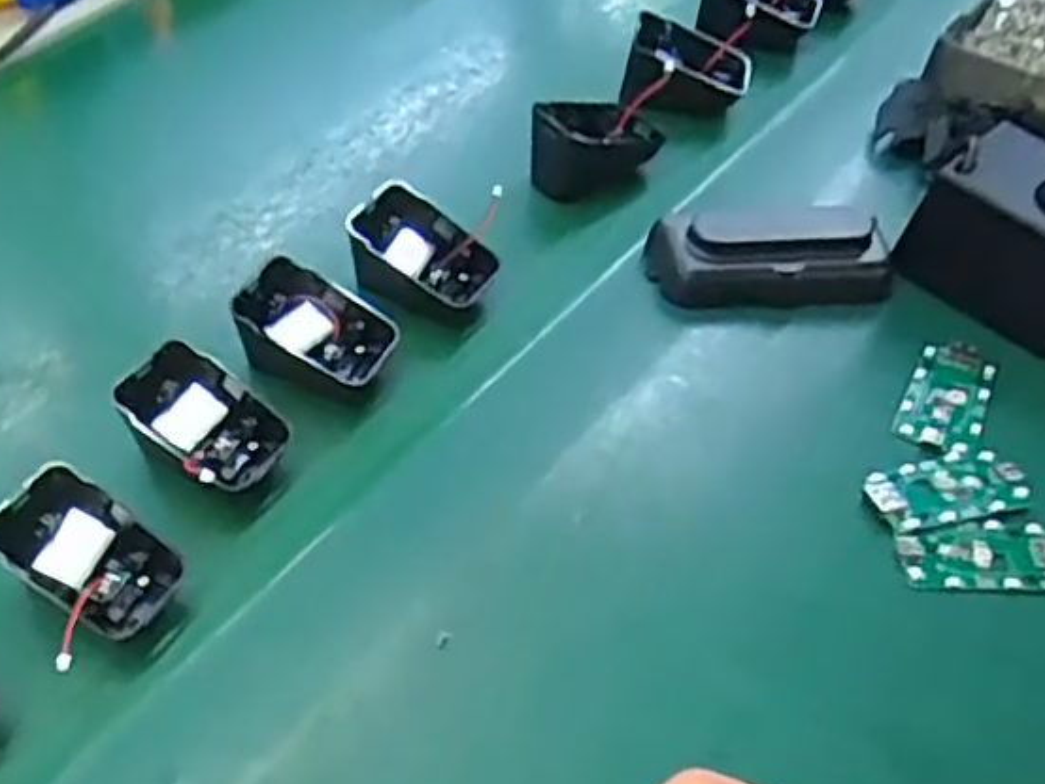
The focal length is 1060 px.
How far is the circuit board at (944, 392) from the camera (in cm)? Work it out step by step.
Edges: (967, 344), (926, 454)
Actual size ≈ 5.1 cm
Size in pixels = √((967 - 926)² + (454 - 344)²) = 117 px
Distance from the camera = focal length × actual size / size in pixels = 1060 × 5.1 / 117 = 46.2 cm
